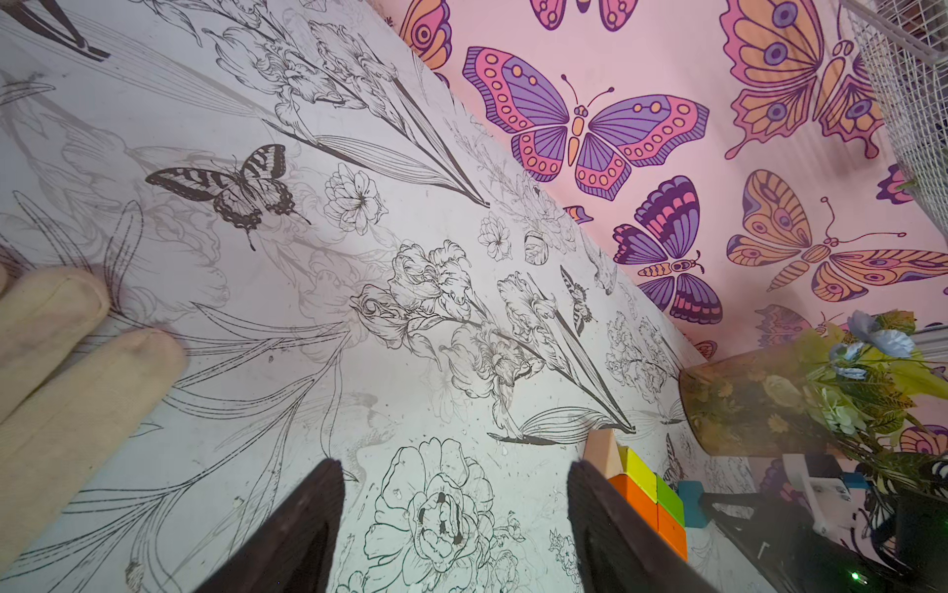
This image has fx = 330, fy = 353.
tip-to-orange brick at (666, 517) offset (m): right 0.23, down 0.28 and forward 0.16
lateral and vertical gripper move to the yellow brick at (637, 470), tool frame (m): right 0.19 and down 0.24
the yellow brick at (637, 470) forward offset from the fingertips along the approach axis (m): 0.18
